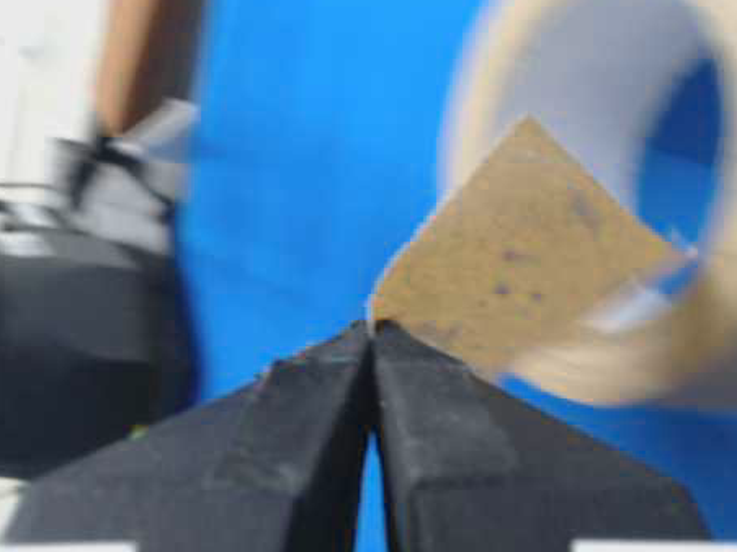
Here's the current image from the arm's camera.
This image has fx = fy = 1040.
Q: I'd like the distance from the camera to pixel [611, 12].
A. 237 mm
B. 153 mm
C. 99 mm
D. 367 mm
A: A. 237 mm
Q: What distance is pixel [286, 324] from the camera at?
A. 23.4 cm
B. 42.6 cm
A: B. 42.6 cm
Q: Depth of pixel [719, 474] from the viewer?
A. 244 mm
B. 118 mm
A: A. 244 mm
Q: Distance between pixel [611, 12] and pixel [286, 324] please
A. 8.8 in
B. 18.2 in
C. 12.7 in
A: A. 8.8 in
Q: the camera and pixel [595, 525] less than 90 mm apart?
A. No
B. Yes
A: B. Yes
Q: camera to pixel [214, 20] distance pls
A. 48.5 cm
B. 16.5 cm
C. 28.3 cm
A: A. 48.5 cm
